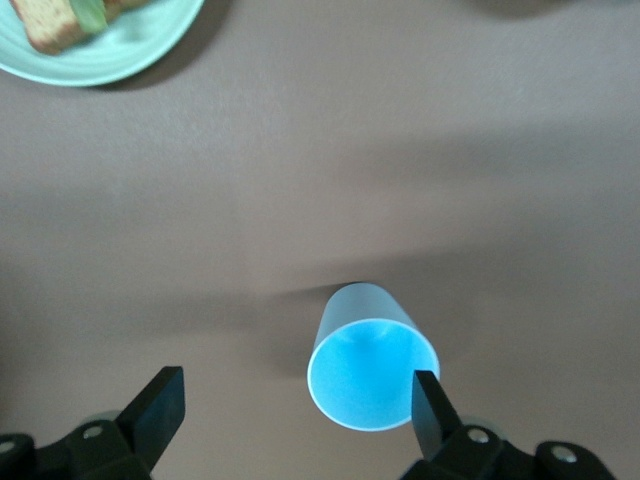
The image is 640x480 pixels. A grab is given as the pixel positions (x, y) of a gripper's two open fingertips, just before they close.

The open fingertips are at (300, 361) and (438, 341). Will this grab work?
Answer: Yes

